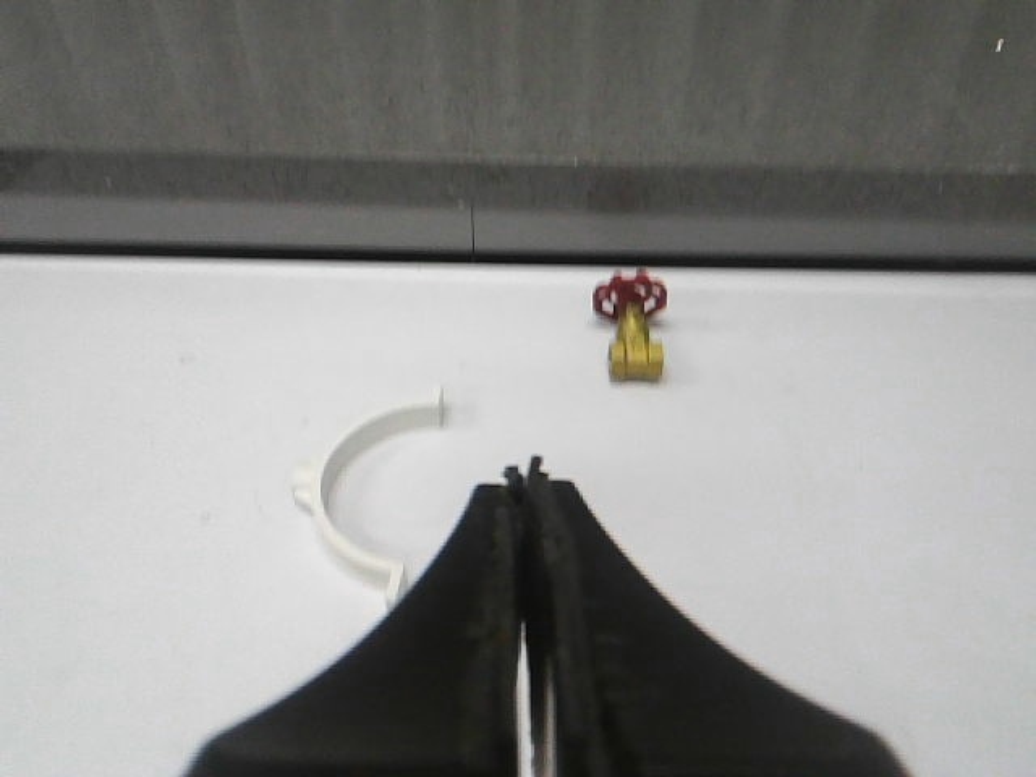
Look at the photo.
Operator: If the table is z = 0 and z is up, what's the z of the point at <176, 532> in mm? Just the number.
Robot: 0
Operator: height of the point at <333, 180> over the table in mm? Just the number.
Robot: 72
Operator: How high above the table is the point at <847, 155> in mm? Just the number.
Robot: 89
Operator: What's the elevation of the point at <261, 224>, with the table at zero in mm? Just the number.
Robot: 28
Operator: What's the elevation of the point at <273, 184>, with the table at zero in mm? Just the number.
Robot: 67
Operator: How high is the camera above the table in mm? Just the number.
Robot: 363
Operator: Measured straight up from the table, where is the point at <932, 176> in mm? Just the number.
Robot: 86
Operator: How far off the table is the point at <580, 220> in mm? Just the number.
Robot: 38
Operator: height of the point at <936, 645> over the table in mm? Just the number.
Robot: 0
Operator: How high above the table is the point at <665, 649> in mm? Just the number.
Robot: 292
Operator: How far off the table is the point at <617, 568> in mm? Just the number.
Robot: 281
